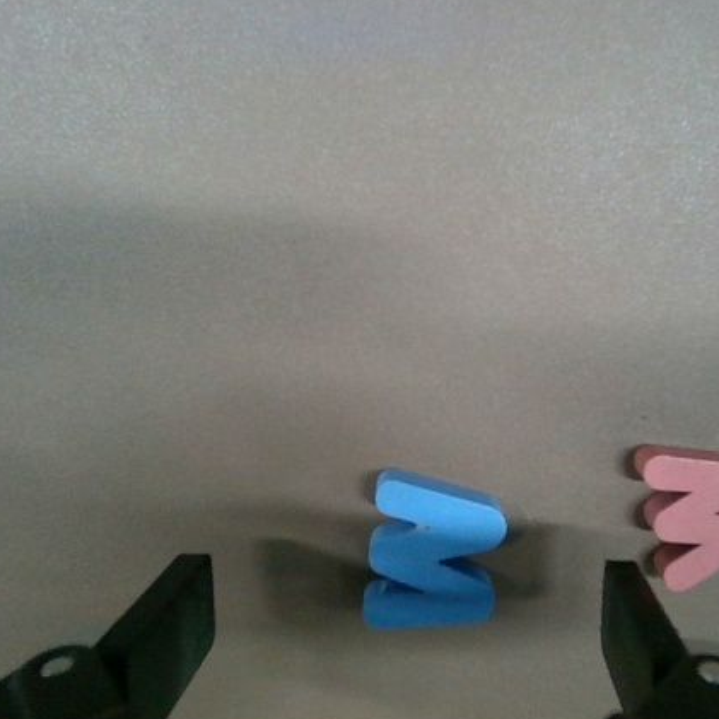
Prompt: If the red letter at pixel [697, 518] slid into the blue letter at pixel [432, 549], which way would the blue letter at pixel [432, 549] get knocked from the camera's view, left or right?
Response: Left

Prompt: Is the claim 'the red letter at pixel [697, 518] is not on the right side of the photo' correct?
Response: No

